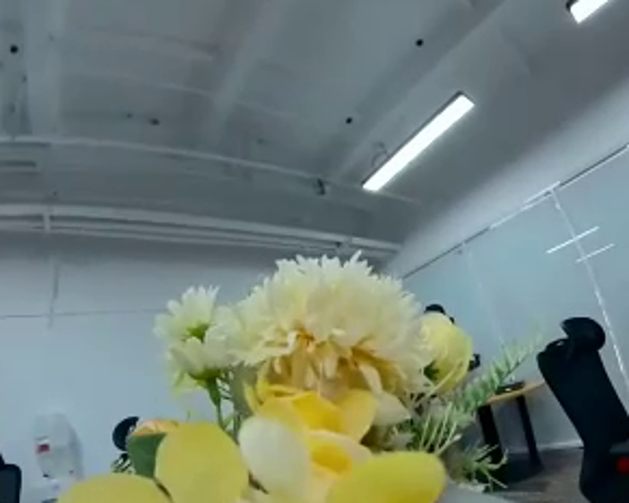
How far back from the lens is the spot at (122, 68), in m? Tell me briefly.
Roughly 2.60 m from the viewpoint.
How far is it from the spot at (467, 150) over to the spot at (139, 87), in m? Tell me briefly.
Approximately 3.70 m.
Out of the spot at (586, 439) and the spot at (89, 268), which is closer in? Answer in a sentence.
The spot at (586, 439) sits closer.
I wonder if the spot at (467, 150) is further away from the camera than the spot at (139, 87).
Yes
